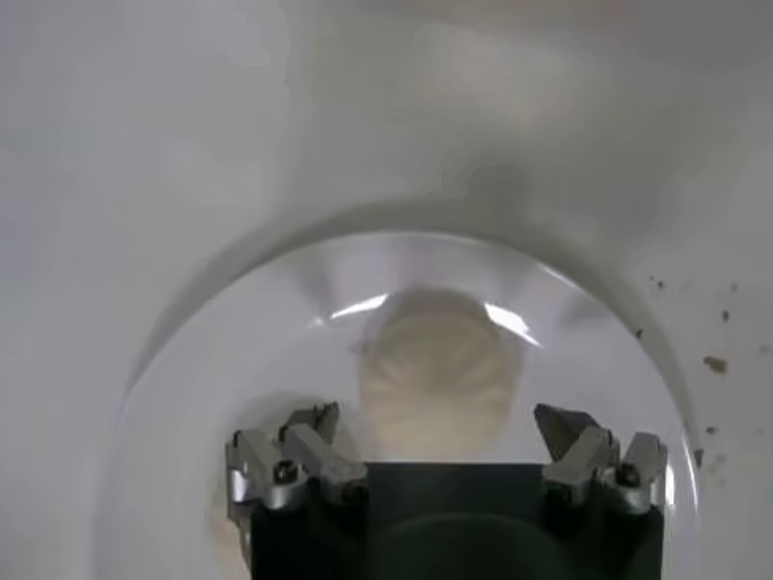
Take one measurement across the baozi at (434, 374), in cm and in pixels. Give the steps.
Real span: about 8.7 cm
Edges: (358, 374), (518, 374)
Apparent span = 518 - 358 = 160 px
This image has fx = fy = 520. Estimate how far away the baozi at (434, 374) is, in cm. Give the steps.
Distance from the camera = focal length * real span / apparent span = 520 * 8.7 / 160 = 28.3 cm
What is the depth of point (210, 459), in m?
0.28
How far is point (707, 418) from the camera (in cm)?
30.5
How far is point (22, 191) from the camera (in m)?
0.28
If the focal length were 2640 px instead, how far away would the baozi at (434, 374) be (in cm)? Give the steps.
Distance from the camera = focal length * real span / apparent span = 2640 * 8.7 / 160 = 143.5 cm
